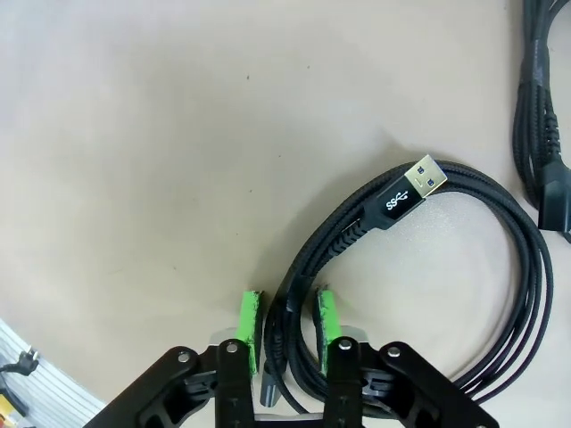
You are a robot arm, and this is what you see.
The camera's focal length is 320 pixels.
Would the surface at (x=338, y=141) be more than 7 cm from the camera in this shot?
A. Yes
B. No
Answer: A
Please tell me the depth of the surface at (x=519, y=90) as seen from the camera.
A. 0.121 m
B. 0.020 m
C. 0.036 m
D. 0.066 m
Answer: A
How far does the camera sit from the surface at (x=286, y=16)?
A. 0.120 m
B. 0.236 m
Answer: A
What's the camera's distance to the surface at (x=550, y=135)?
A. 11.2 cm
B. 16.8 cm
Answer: A
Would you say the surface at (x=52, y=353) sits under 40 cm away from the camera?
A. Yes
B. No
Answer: A
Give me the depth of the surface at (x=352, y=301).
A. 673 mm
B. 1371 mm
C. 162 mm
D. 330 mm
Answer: C
